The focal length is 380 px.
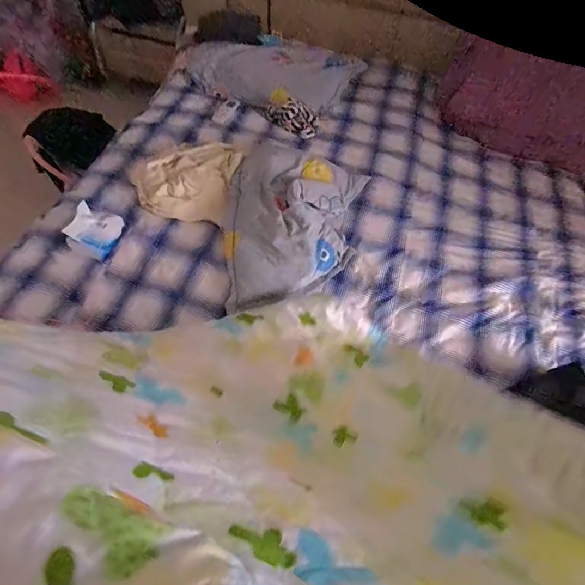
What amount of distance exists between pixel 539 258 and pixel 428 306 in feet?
1.472

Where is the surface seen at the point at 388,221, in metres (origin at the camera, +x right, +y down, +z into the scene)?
(0.306, -0.226, 1.206)

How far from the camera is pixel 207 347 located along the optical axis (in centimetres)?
77.8

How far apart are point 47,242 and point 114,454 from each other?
802 mm

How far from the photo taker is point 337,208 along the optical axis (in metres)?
1.173

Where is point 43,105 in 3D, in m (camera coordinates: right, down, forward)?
(-1.399, -1.050, 2.126)

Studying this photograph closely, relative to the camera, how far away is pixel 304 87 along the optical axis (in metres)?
1.559

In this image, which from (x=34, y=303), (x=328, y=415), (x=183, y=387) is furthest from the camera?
(x=34, y=303)

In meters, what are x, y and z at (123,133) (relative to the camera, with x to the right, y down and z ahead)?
(-0.604, -0.571, 1.357)

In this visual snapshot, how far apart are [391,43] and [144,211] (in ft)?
4.331

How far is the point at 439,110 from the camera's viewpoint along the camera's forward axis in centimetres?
156.1

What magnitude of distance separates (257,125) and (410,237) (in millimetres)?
729

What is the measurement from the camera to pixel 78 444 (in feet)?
1.337

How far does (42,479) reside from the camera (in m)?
0.282

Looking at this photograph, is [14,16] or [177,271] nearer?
[177,271]

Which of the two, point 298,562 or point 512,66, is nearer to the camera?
point 298,562

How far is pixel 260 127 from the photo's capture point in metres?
1.438

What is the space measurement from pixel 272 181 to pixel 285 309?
0.437 metres

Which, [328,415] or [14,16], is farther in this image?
[14,16]

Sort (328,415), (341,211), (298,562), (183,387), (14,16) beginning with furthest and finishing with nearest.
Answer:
(14,16), (341,211), (328,415), (183,387), (298,562)

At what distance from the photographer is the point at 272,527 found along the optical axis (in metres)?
0.402

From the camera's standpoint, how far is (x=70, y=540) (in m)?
0.263

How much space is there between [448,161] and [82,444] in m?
1.453
